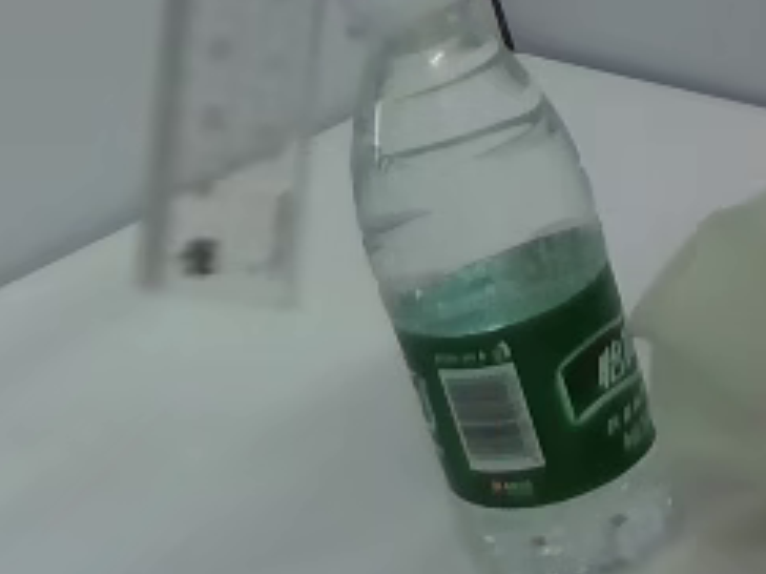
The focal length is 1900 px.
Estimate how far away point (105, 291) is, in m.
0.845
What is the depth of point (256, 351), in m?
0.731
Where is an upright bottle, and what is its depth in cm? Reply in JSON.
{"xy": [496, 285], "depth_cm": 47.7}
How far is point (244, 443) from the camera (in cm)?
66.4
